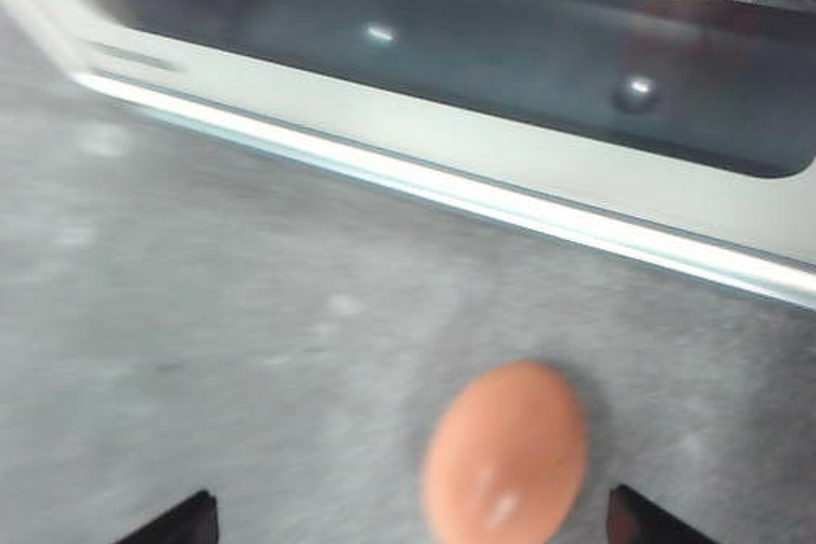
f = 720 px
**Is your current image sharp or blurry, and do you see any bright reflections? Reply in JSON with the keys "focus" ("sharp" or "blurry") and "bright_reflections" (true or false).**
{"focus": "blurry", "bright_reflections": true}

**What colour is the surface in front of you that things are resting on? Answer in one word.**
Grey

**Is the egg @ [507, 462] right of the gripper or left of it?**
My answer: right.

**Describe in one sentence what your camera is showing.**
A brown egg-shaped object lies on a mottled grey surface near a pale-framed item with a dark panel, with two dark gripper tips at the bottom edge of the view.

